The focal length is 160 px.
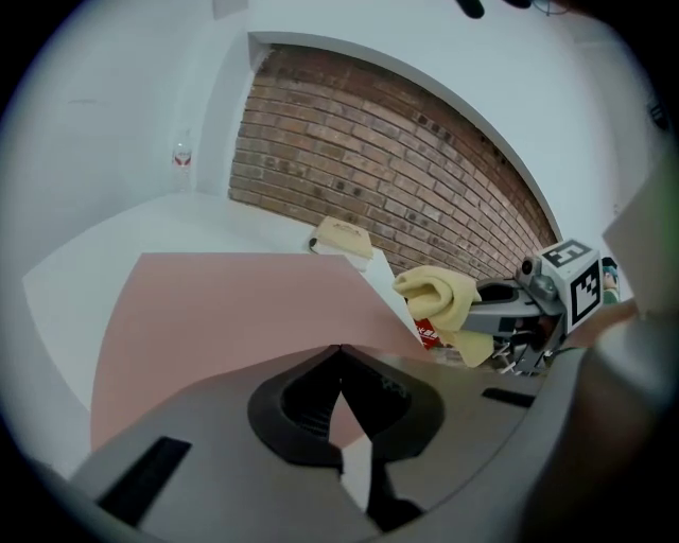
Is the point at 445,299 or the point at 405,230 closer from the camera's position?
the point at 445,299

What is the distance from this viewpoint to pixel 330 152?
57.4 centimetres

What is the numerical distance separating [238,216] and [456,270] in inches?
45.33

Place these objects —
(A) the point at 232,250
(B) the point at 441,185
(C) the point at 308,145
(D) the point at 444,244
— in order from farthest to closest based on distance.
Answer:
(D) the point at 444,244 → (B) the point at 441,185 → (C) the point at 308,145 → (A) the point at 232,250

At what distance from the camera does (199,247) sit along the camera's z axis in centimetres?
26.0

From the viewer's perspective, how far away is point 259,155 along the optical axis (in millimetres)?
568

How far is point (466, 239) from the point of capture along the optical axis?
76.6 cm

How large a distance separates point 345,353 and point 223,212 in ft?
1.667

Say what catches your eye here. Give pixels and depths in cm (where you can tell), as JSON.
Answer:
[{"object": "cloth", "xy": [439, 301], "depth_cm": 14.8}, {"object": "pink sheet", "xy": [233, 309]}]

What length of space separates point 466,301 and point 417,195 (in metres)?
0.684

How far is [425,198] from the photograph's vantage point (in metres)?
0.666

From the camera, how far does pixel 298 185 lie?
2.112ft

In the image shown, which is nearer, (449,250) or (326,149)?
(326,149)

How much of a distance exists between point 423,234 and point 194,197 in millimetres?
997

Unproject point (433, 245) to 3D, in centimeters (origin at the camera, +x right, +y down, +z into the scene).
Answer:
(51.7, -12.5, 79.0)

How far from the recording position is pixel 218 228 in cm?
33.2

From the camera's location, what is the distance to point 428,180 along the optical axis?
0.621m

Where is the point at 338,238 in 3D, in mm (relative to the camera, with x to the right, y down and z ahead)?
(3, -80, 416)
